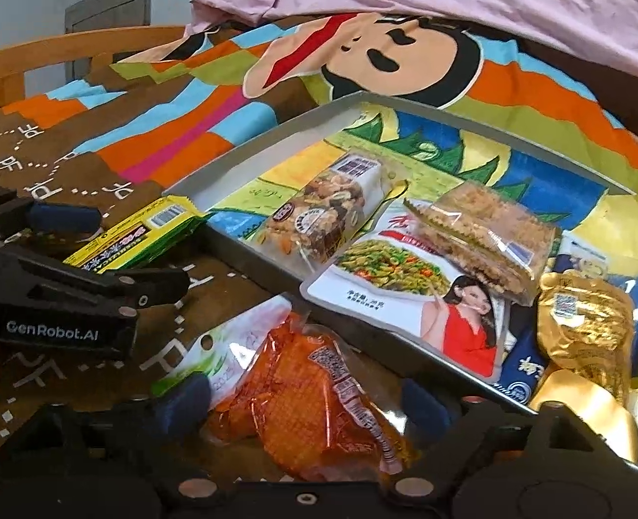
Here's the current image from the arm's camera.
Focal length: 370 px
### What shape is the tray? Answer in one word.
Rectangular

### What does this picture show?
Robot grippers are near a tray of packaged snacks on a colourful cartoon blanket, with a reddish-orange packaged food item in front of the tray.

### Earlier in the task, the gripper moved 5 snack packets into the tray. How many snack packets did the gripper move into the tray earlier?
It moved 5 snack packets into the tray.

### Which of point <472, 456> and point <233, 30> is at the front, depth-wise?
Point <472, 456>.

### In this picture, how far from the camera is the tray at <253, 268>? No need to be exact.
Roughly 0.20 metres.

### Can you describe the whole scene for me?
Several packaged foods sit in a shallow tray on a bed covered with a bright cartoon blanket. Black gripper parts reach in from the left and bottom edges, close to a yellow packet and a clear package of reddish-orange food. A pink cloth and a wooden bed frame can be seen at the back.

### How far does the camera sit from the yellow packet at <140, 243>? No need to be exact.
Roughly 0.20 metres.

